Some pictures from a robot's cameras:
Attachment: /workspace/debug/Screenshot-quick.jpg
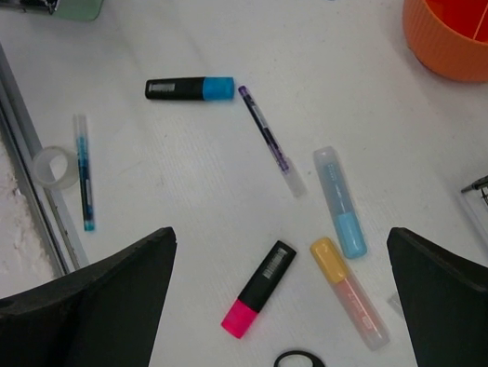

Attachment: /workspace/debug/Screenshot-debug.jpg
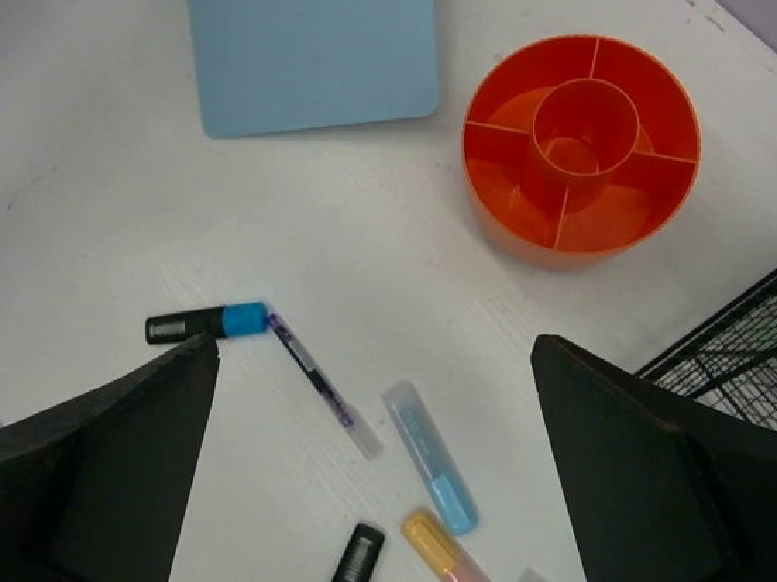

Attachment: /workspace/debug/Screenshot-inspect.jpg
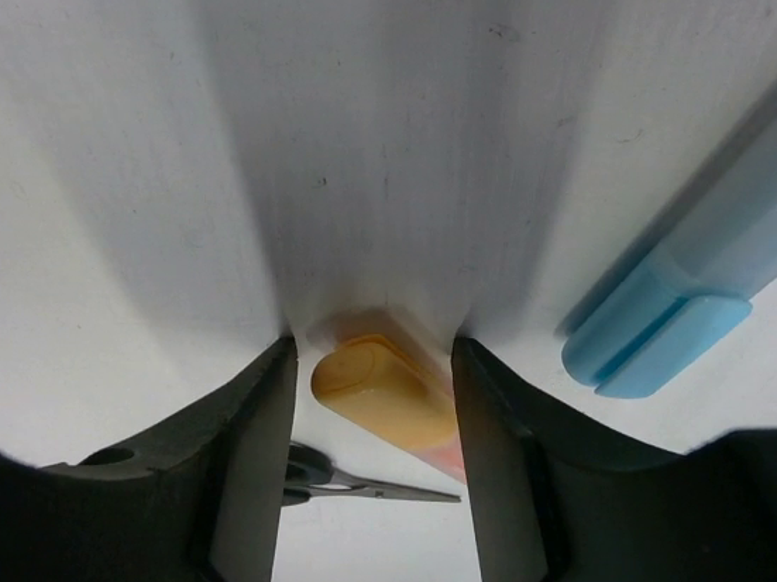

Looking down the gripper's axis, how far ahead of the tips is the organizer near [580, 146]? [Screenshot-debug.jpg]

26.0 centimeters.

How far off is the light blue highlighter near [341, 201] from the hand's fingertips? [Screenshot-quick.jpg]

23.7 centimeters.

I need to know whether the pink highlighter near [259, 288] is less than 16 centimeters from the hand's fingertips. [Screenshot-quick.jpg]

Nope.

